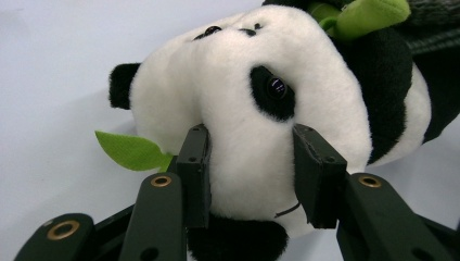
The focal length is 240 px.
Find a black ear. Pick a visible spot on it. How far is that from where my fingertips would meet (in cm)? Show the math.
Where the fingertips would meet: pixel (250, 146), depth ≈ 11.4 cm
Black ear: pixel (124, 73), depth ≈ 14.3 cm
Forward = object depth - fingertip depth = 14.3 - 11.4 = 2.9 cm
Right of the fingertips ≈ -7.4 cm
Down from the fingertips ≈ -4.2 cm
Straight-line distance = √(forward² + right² + down²) = √(2.9² + (-7.4)² + (-4.2)²) = 9.0 cm
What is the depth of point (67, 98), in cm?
17.6
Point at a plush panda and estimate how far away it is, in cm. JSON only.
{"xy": [254, 74], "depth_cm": 11.4}
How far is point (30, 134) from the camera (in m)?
0.152
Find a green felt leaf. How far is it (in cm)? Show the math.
Location: (132, 151)
Opposite edges: (130, 168), (135, 136)
Span in the image = √((135 - 130)² + (168 - 136)²) = 32 px
Real span ≈ 1.8 cm
Depth = focal length × real span / span in the image = 240 × 1.8 / 32 = 13.5 cm
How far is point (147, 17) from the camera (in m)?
0.269
